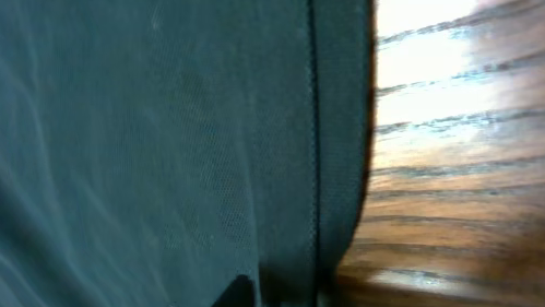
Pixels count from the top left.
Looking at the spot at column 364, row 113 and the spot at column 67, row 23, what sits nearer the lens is the spot at column 364, row 113.
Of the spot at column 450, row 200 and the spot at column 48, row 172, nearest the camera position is the spot at column 450, row 200.
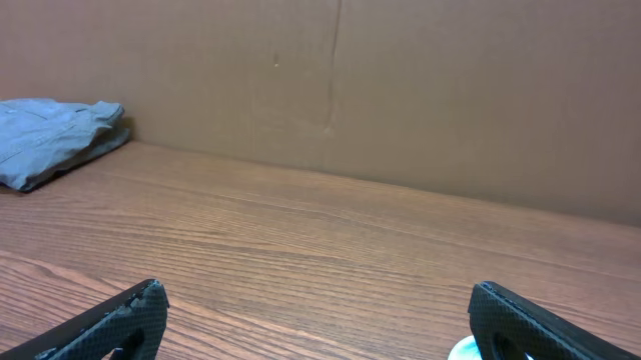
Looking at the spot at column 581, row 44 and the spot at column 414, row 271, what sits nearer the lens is the spot at column 414, row 271.
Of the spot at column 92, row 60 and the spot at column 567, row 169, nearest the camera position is the spot at column 567, row 169.
